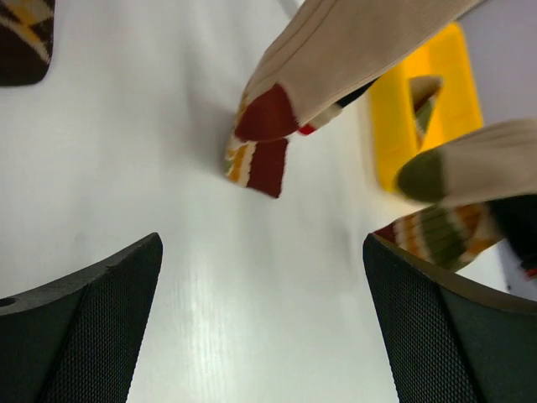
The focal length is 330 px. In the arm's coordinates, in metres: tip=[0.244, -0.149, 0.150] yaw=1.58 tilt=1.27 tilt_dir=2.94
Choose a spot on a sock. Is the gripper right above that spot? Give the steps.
Sock: at (27, 20)
Going straight down, the gripper lands at: (161, 274)
Offset right in the picture ≈ -0.119 m
Offset up in the picture ≈ 0.158 m
Picture right, in the arm's axes = (cos(yaw), sin(yaw)) = (cos(1.58), sin(1.58)) = (-0.009, 1.000)
Picture up, in the arm's axes = (-sin(yaw), cos(yaw)) = (-1.000, -0.009)
Move = offset right · picture right + offset up · picture up = -0.119 · (-0.009, 1.000) + 0.158 · (-1.000, -0.009) = (-0.157, -0.120) m
New position = tip + move = (0.244, -0.149) + (-0.157, -0.120) = (0.087, -0.269) m
Length of the move = √((-0.157)² + (-0.120)²) = 0.198 m
Lined up (within 0.02 m)? 0.198 ≥ 0.02, so no
